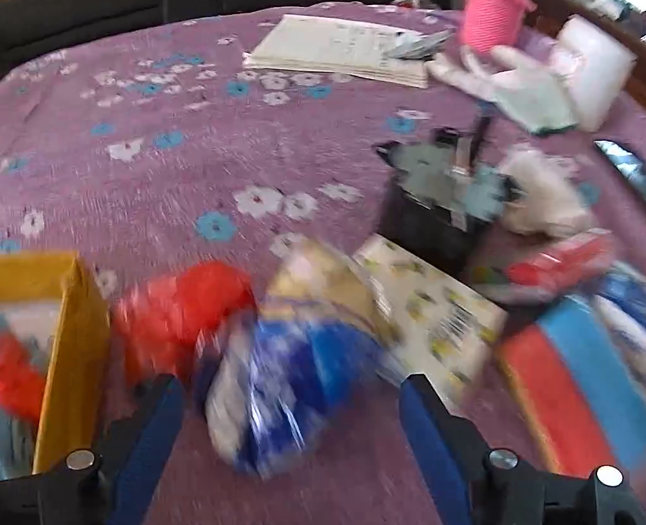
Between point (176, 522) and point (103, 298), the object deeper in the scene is point (103, 298).
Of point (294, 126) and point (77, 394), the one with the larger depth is point (294, 126).
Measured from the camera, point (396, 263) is 17.5 cm away.
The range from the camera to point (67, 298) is 13.0 cm.
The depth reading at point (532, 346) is 15.0 cm.
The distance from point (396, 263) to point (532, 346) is 7.3 cm.
